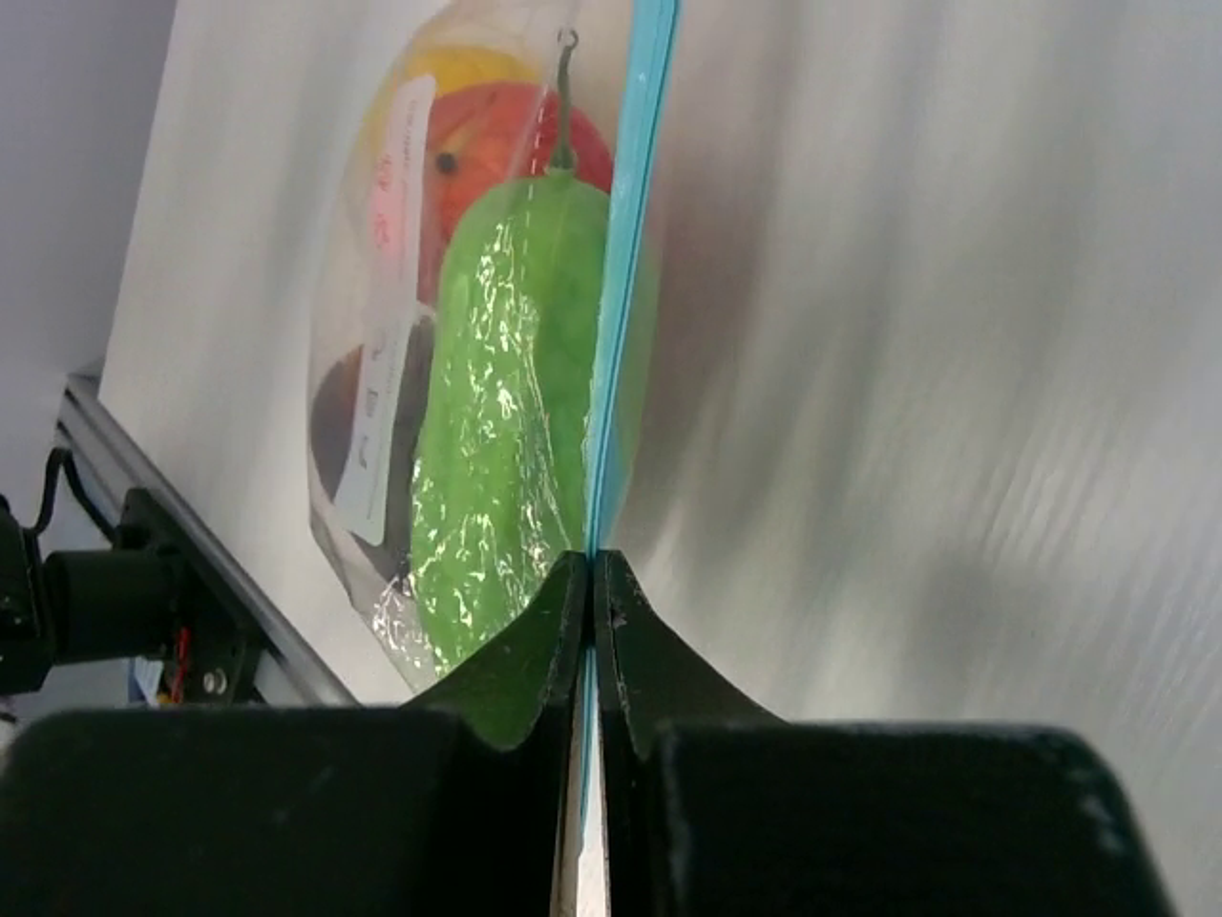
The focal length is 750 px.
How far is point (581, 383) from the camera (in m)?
0.157
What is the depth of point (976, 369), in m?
0.173
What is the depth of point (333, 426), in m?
0.212
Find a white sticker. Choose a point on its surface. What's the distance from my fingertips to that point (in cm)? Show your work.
Where the fingertips would meet: pixel (592, 566), depth ≈ 14.9 cm
White sticker: pixel (396, 199), depth ≈ 19.2 cm
Forward = object depth - fingertip depth = 19.2 - 14.9 = 4.3 cm
Right of the fingertips ≈ -5.2 cm
Down from the fingertips ≈ -8.8 cm
Straight-line distance = √(forward² + right² + down²) = √(4.3² + (-5.2)² + (-8.8)²) = 11.1 cm
